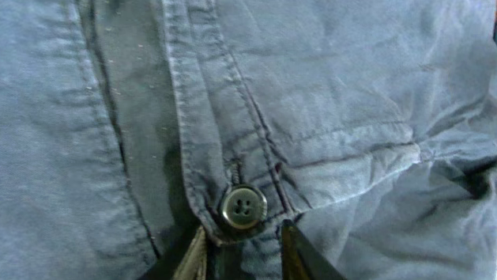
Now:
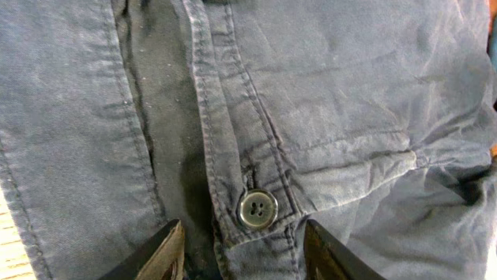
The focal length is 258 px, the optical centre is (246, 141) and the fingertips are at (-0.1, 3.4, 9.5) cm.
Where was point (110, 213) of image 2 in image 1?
[72, 216]
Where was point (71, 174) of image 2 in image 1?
[21, 171]
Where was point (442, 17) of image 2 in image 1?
out of view
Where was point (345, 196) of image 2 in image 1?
[343, 192]
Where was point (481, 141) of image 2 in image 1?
[489, 132]
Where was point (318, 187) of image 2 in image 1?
[312, 183]
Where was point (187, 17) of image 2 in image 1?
out of view
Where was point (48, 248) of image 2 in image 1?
out of view
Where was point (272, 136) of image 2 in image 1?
[260, 126]
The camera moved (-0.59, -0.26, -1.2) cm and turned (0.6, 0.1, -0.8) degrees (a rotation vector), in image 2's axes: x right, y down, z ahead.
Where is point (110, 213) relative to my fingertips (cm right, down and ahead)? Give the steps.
In image 1: (72, 216)
Lens distortion: small
With the camera's turn undone = (72, 216) rotated by (-0.6, -0.1, 0.8) degrees = (70, 217)
Parallax in x = 70 − 110 = -40 px
Pixels from centre = 70 − 246 = -176 px
Depth = (focal length × move right − pixels from centre × move ahead) / parallax = (258 × (-0.59) − (-176) × (-1.2)) / (-40) = (-152.22 − 211.2) / (-40) = -363.42 / (-40) = 9.1 cm
Right of the camera = (x − centre x) × depth / focal length = (110 − 246) × 9.1 / 258 = -4.8 cm
Down from the camera = (y − centre y) × depth / focal length = (213 − 141) × 9.1 / 258 = 2.5 cm
From the fingertips = (right, down, depth) − fingertips = (-4.8, 2.5, 9.1) − (-0.1, 3.4, 9.5) = (-4.7, -0.9, -0.4) cm
Would closing now pinch that exact spot? maybe
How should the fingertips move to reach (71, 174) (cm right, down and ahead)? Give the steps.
In image 1: (21, 171)
Lens distortion: small
With the camera's turn undone = (21, 171) rotated by (-0.6, -0.1, 0.8) degrees = (20, 171)
Parallax in x = 20 − 71 = -51 px
Pixels from centre = 20 − 246 = -226 px
Depth = (focal length × move right − pixels from centre × move ahead) / parallax = (258 × (-0.59) − (-226) × (-1.2)) / (-51) = (-152.22 − 271.2) / (-51) = -423.42 / (-51) = 8.3 cm
Right of the camera = (x − centre x) × depth / focal length = (71 − 246) × 8.3 / 258 = -5.6 cm
Down from the camera = (y − centre y) × depth / focal length = (174 − 141) × 8.3 / 258 = 1.1 cm
From the fingertips = (right, down, depth) − fingertips = (-5.6, 1.1, 8.3) − (-0.1, 3.4, 9.5) = (-5.5, -2.3, -1.2) cm
Would closing now pinch that exact spot? no
